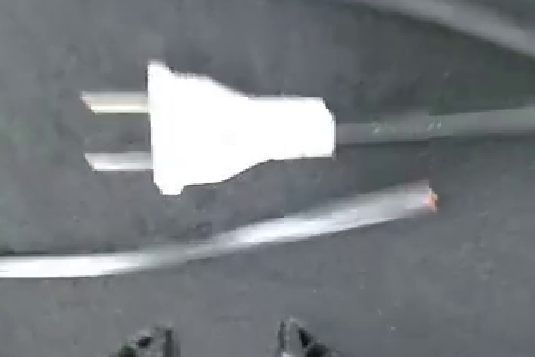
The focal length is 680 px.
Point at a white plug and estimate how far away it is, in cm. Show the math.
Location: (213, 130)
Opposite edges: (195, 183), (218, 83)
Apparent span = √((218 - 195)² + (183 - 83)²) = 103 px
Actual span ≈ 2.3 cm
Distance = focal length × actual span / apparent span = 680 × 2.3 / 103 = 15.2 cm
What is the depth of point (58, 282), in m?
0.178
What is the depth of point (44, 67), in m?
0.154
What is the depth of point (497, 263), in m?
0.168
